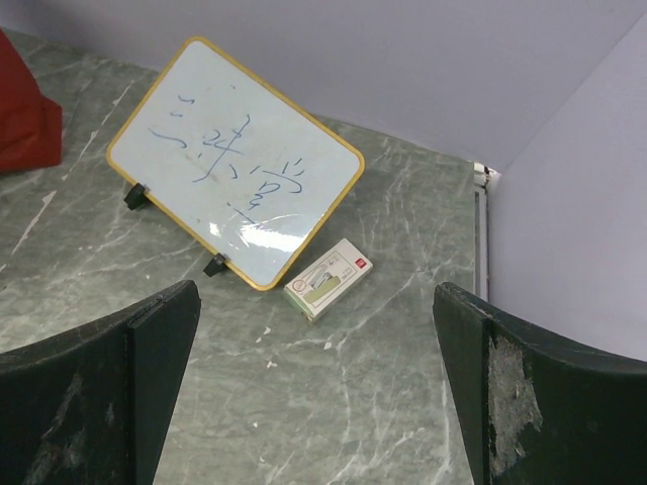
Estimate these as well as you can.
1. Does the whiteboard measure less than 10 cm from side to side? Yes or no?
no
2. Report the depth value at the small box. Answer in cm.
50.3 cm
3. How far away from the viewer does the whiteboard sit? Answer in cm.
50.7 cm
